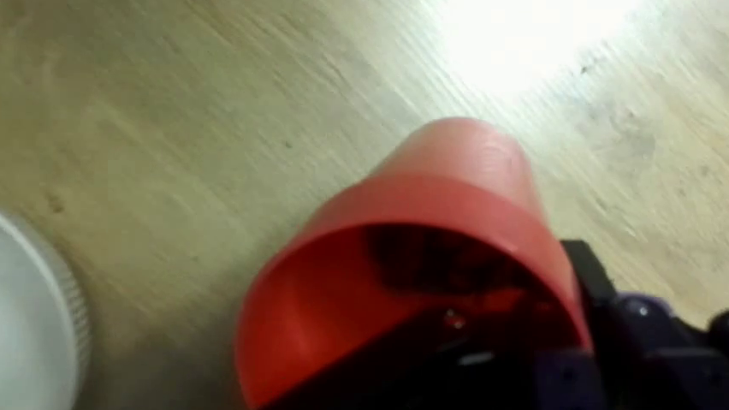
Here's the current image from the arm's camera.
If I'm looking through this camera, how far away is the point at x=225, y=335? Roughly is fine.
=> about 0.32 metres
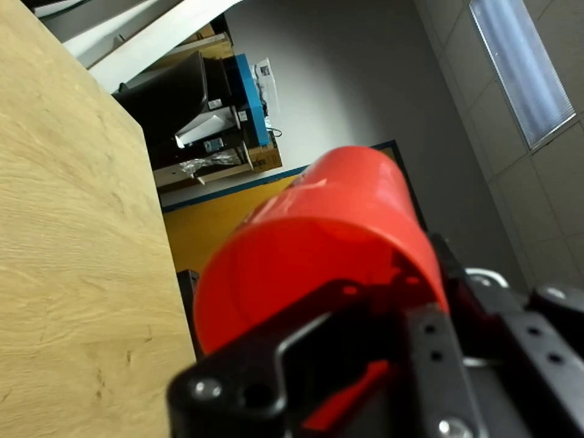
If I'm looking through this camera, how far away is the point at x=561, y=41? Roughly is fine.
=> about 2.66 metres
